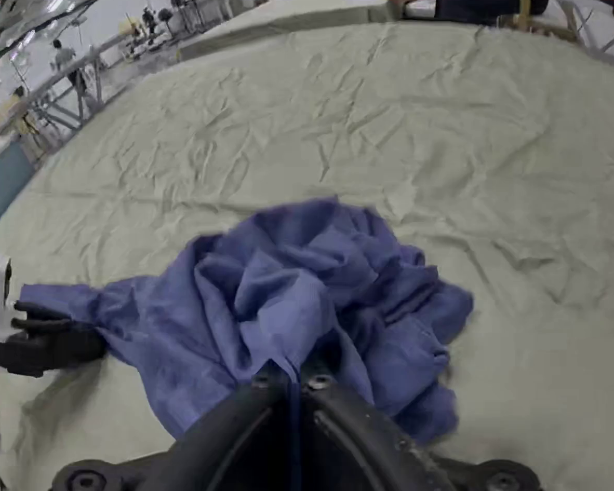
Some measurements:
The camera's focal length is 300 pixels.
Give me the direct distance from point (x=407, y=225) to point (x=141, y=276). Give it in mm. approx 274 mm
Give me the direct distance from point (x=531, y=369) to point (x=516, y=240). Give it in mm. approx 109 mm
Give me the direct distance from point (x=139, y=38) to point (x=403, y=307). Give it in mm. approx 8408 mm
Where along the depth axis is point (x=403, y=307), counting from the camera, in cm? Approximately 16.2 cm.
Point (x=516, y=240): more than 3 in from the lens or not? Yes.
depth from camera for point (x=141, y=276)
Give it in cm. Maybe 28.6 cm.
